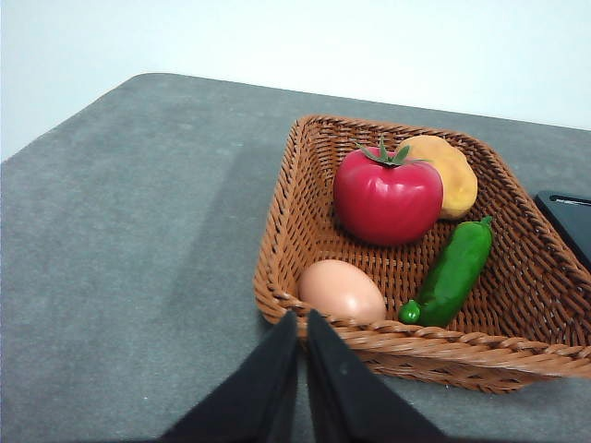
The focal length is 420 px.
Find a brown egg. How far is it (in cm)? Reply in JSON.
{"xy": [342, 292], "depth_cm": 24.2}
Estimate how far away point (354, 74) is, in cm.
69.8
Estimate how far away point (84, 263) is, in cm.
30.4
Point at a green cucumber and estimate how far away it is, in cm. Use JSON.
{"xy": [452, 273], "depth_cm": 28.3}
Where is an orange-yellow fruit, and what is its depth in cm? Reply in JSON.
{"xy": [452, 171], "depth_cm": 35.8}
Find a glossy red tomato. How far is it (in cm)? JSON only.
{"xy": [388, 195], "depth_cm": 30.2}
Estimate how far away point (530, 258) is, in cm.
29.2
